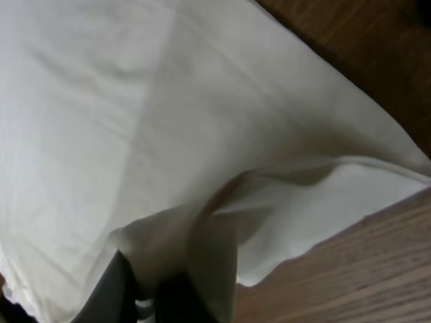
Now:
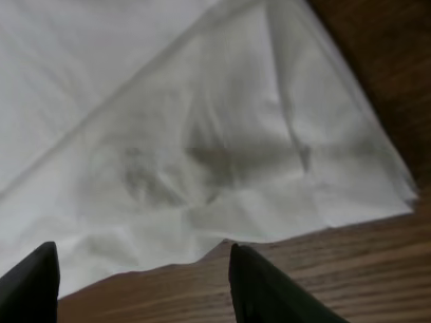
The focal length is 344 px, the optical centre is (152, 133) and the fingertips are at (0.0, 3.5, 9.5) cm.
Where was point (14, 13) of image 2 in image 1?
[93, 98]
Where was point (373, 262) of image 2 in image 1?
out of view
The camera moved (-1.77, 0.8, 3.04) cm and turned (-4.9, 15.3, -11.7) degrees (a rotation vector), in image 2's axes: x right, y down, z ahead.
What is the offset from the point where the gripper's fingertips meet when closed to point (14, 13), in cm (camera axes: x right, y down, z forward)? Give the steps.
Match in image 1: (93, 98)
Lens distortion: small
With the camera's turn undone = (93, 98) rotated by (4.9, -15.3, 11.7) degrees = (3, 41)
Disparity in y = 41 - 13 = 28 px
Pixels from centre = 41 - 133 = -92 px
Depth = (focal length × move down - pixels from centre × move ahead) / disparity = (344 × 0.8 - (-92) × 3.04) / 28 = (275.2 - (-279.68)) / 28 = 554.88 / 28 = 19.8 cm
Right of the camera = (x - centre x) × depth / focal length = (14 - 152) × 19.8 / 344 = -7.9 cm
Down from the camera = (y - centre y) × depth / focal length = (13 - 133) × 19.8 / 344 = -6.9 cm
From the fingertips = (right, down, depth) - fingertips = (-7.9, -6.9, 19.8) - (0.0, 3.5, 9.5) = (-7.9, -10.4, 10.3) cm
Between the fingers? no
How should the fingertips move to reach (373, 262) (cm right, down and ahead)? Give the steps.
Match in image 1: out of view, so can't triangulate
Estimated depth ≈ 12.8 cm
Right of the camera = (x - centre x) × depth / focal length = (373 - 152) × 12.8 / 344 = 8.2 cm
Down from the camera = (y - centre y) × depth / focal length = (262 - 133) × 12.8 / 344 = 4.8 cm
From the fingertips = (right, down, depth) - fingertips = (8.2, 4.8, 12.8) - (0.0, 3.5, 9.5) = (8.2, 1.3, 3.3) cm
Between the fingers? no
